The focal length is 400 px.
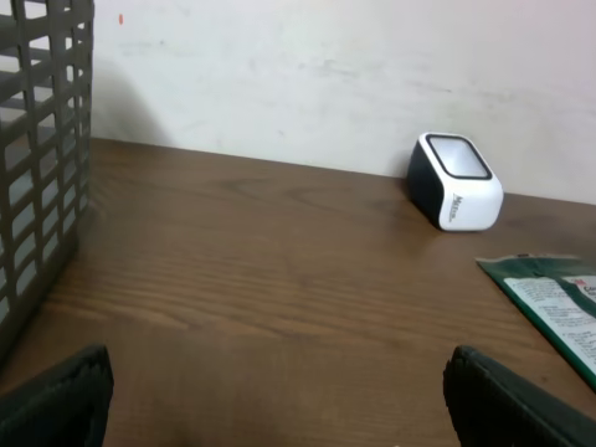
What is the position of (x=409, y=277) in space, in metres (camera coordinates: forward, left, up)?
(0.418, -0.113, -0.055)

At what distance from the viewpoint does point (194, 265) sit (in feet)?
1.227

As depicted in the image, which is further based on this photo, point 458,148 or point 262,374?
point 458,148

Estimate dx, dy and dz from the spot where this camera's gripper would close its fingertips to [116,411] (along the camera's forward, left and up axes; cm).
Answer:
(14.7, 10.7, -8.3)

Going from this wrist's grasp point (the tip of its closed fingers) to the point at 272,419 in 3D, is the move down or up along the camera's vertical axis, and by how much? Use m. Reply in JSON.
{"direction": "down", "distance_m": 0.093}

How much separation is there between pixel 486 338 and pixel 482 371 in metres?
0.318

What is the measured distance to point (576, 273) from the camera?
45.6 cm

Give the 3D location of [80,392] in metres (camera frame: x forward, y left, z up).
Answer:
(0.081, 0.045, -0.035)

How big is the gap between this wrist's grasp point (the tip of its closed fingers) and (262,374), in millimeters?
207

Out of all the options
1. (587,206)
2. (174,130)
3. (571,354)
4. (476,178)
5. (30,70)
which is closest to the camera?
(30,70)

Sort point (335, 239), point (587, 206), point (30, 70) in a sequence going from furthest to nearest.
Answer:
point (587, 206) > point (335, 239) > point (30, 70)

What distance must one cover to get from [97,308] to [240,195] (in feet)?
0.768

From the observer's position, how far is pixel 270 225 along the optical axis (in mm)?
457

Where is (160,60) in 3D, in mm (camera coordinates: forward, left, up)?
(523, 182, 216)

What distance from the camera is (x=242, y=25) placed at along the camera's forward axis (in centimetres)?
50.8

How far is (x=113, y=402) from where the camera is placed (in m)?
0.247

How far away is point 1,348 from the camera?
0.801 feet

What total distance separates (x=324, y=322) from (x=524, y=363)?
170 mm

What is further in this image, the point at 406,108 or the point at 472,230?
the point at 406,108

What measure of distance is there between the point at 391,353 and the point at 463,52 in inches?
16.53

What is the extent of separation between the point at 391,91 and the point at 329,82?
0.288 ft

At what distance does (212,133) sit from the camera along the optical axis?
0.581 m

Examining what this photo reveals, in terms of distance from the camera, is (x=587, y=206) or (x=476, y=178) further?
(x=587, y=206)

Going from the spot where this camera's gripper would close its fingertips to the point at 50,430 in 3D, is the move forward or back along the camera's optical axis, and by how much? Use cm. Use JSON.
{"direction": "back", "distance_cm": 2.3}

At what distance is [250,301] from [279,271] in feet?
0.175

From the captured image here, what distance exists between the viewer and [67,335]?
11.09 inches

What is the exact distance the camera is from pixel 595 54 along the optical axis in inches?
21.84
